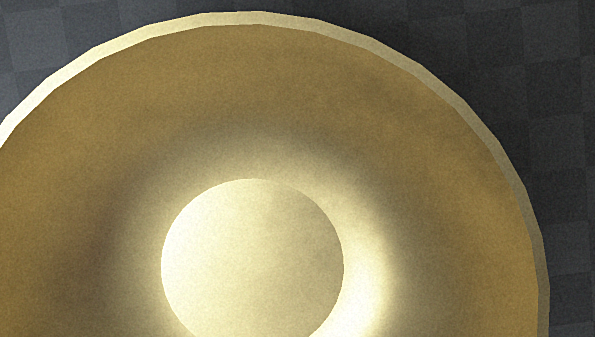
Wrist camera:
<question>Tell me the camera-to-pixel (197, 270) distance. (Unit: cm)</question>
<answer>About 19.9 cm.</answer>
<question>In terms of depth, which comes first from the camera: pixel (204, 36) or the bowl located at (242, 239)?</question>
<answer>Pixel (204, 36).</answer>
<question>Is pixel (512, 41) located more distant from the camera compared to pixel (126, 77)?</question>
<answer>Yes.</answer>
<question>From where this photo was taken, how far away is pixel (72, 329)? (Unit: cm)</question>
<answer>About 18.4 cm.</answer>
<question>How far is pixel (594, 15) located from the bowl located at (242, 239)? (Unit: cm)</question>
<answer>About 13.8 cm.</answer>
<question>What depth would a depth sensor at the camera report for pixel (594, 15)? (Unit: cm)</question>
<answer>About 19.8 cm.</answer>
